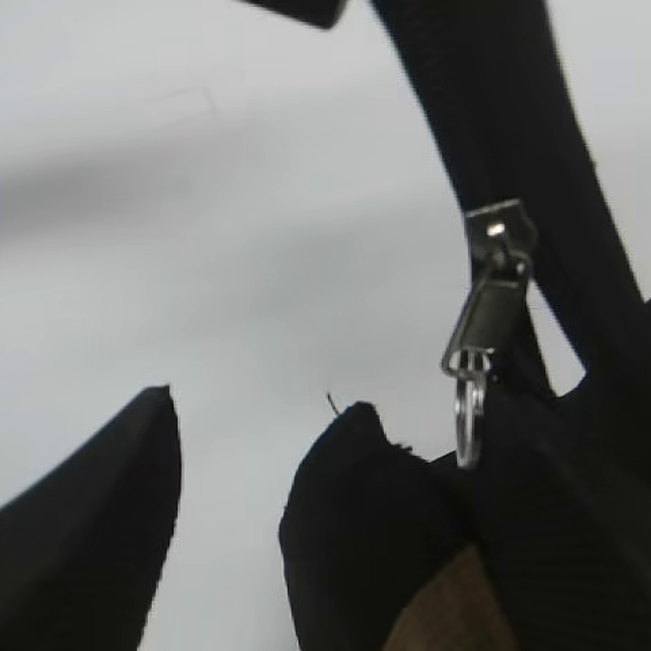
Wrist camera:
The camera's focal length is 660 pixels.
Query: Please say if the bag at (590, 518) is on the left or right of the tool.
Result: right
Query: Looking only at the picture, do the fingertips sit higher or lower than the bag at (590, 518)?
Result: higher
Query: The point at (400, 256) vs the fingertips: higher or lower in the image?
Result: higher
